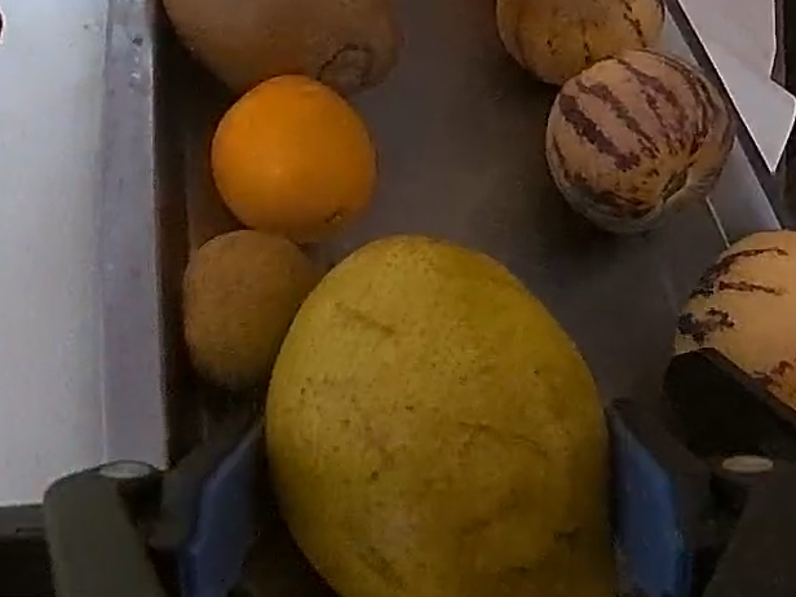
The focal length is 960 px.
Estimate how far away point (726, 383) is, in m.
0.193
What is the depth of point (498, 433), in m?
0.123
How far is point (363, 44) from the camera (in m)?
0.209
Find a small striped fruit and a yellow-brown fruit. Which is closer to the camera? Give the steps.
Small striped fruit: pixel (636, 131), depth ~ 23.3 cm
Yellow-brown fruit: pixel (579, 1), depth ~ 26.7 cm
Compare the depths: 23.3 < 26.7
Answer: small striped fruit
